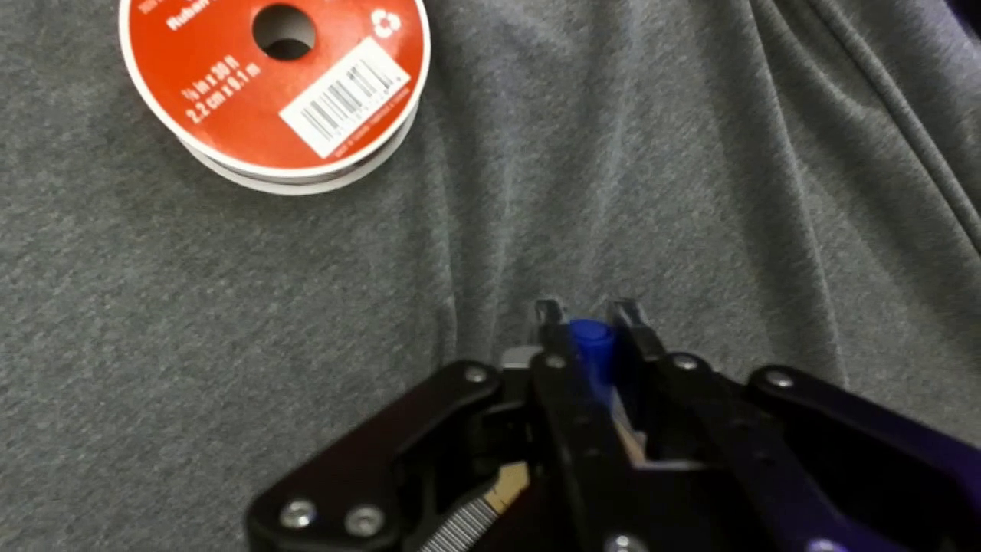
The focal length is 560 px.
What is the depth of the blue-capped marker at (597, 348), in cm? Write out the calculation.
True size: about 2.1 cm
Edges: (588, 319), (611, 391)
Size in pixels = sqrt((611 - 588)^2 + (391 - 319)^2) = 76 px
Distance from the camera = focal length * true size / size in pixels = 560 * 2.1 / 76 = 15.5 cm
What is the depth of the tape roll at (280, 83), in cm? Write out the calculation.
True size: about 8.7 cm
Edges: (142, 97), (419, 97)
Size in pixels = 419 - 142 = 277 px
Distance from the camera = focal length * true size / size in pixels = 560 * 8.7 / 277 = 17.6 cm
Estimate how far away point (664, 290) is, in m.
0.24
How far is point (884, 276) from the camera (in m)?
0.27
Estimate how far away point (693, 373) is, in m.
0.12
